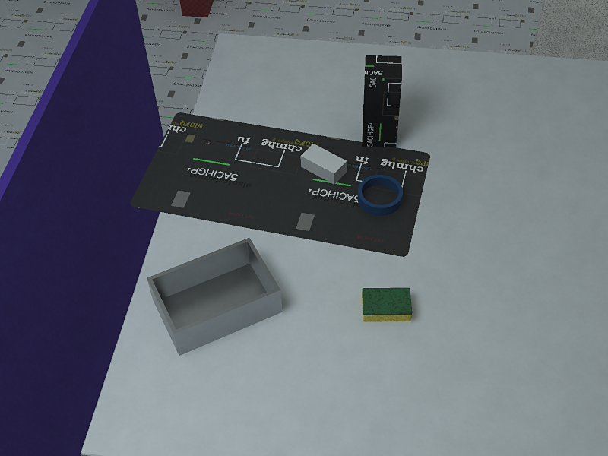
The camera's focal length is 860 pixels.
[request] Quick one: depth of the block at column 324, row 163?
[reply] about 178 centimetres
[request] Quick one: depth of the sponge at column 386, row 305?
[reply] about 156 centimetres
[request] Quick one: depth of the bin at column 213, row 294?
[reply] about 161 centimetres
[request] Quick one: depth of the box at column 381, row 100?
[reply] about 175 centimetres
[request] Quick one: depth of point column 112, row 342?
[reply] about 217 centimetres
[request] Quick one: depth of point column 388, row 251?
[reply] about 167 centimetres
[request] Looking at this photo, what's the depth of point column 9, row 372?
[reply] about 159 centimetres
